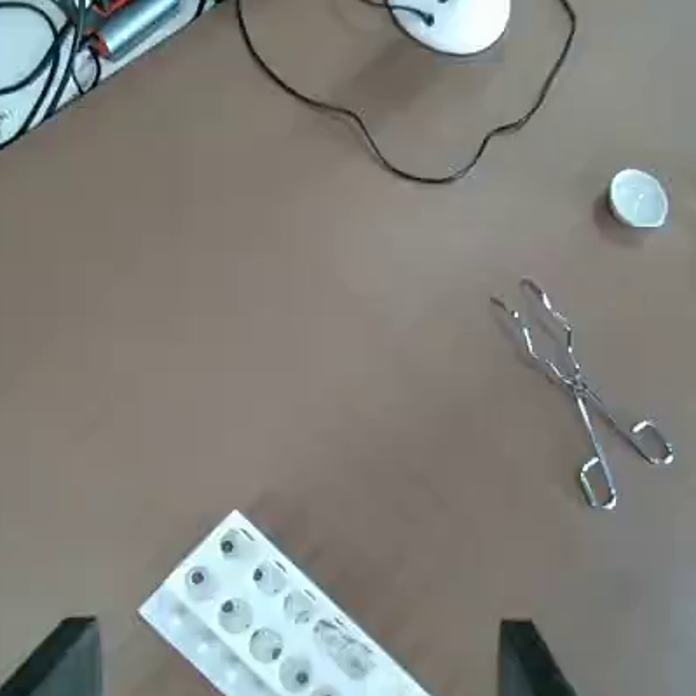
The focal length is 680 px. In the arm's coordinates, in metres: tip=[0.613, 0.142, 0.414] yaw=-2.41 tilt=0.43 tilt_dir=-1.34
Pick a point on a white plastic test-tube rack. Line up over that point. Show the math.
White plastic test-tube rack: pixel (238, 609)
Going straight down, the gripper lands at: (232, 599)
Offset right in the image ≈ 0.005 m
Offset up in the image ≈ -0.007 m
Image right, in the arm's axes = (cos(yaw), sin(yaw)) = (cos(-2.41), sin(-2.41)) = (-0.744, -0.668)
Image up, in the arm's axes = (-sin(yaw), cos(yaw)) = (0.668, -0.744)
Move = offset right · image right + offset up · image up = 0.005 · (-0.744, -0.668) + (-0.007) · (0.668, -0.744) = (-0.008, 0.002) m
New position = tip + move = (0.613, 0.142) + (-0.008, 0.002) = (0.605, 0.144) m
Distance to move = √((-0.008)² + 0.002²) = 0.008 m
Lined up to begin with (within 0.02 m)? 0.008 < 0.02, so yes
